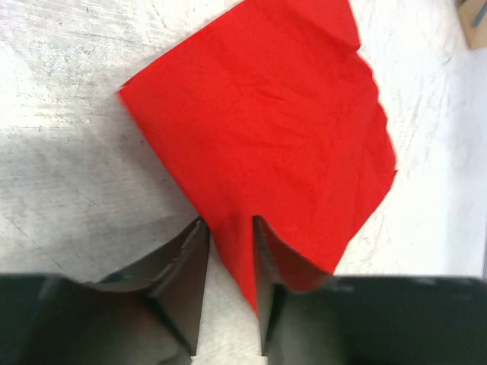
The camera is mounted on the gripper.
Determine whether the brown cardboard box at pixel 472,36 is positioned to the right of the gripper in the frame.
yes
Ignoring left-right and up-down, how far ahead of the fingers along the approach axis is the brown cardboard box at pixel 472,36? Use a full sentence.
The forward distance from the fingertips along the gripper's pointing direction to the brown cardboard box at pixel 472,36 is 30.3 cm.
